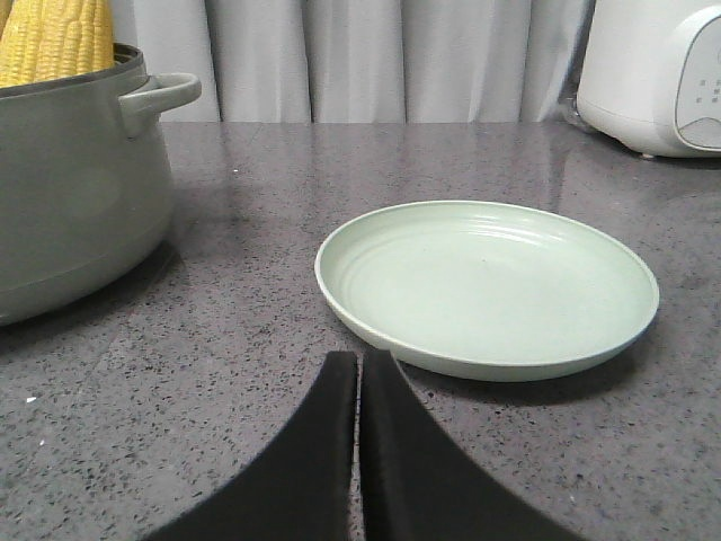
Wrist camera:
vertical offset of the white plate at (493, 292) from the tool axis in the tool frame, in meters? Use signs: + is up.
-0.077
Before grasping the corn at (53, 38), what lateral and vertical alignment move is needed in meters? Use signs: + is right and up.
-0.193, +0.070
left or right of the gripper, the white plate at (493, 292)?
right
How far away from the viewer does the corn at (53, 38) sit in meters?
0.360
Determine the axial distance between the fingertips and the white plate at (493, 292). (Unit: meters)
0.215
